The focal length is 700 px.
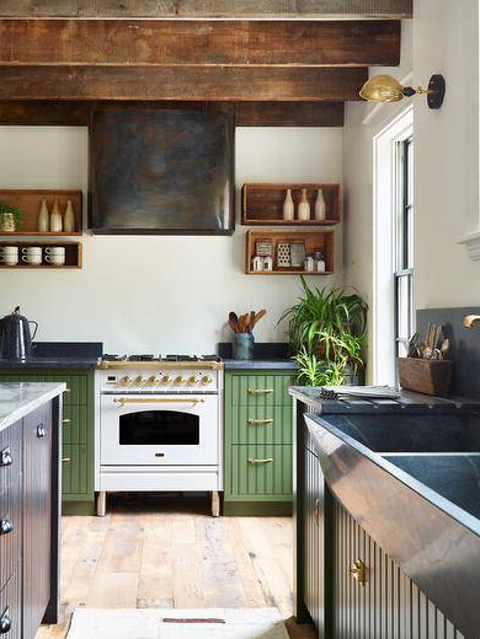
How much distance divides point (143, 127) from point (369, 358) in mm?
2106

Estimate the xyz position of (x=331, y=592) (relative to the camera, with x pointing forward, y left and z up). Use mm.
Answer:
(2250, -297, -887)

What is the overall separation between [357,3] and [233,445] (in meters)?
2.60

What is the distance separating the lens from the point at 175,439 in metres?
4.49

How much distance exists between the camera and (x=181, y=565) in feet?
11.3

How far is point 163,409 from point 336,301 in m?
1.33

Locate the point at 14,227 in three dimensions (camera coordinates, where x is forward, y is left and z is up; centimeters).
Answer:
(484, 156, 63)

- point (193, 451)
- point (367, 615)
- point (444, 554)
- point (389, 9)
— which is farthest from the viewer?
point (193, 451)

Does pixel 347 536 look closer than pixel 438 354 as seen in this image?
Yes

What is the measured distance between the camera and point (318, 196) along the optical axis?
5032 mm

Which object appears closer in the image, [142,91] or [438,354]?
[438,354]

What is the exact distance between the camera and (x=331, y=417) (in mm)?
2229

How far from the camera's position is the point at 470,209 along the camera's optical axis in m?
2.56

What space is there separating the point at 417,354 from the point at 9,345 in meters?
2.85

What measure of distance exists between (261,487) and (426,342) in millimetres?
2011

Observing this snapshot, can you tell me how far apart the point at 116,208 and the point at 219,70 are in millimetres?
1075

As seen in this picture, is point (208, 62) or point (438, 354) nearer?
point (438, 354)

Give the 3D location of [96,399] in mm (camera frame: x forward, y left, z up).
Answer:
(4436, 916, -515)

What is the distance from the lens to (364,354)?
4.57 meters

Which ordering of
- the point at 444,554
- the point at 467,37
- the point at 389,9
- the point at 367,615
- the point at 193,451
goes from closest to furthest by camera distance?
1. the point at 444,554
2. the point at 367,615
3. the point at 467,37
4. the point at 389,9
5. the point at 193,451

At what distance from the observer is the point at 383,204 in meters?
4.31

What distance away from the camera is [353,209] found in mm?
4868

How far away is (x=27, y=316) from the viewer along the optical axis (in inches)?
198
